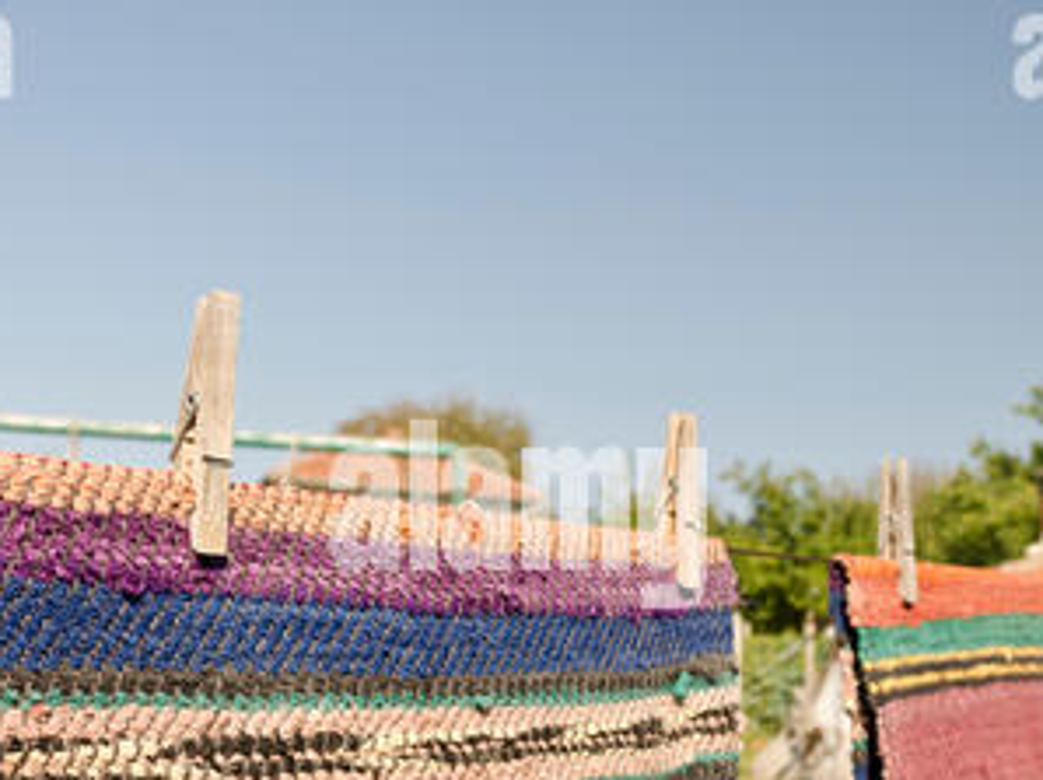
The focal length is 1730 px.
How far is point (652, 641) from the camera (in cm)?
56.0
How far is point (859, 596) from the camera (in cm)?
56.4
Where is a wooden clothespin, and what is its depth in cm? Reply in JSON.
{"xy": [208, 421], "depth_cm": 48.7}
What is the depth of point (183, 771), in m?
0.482
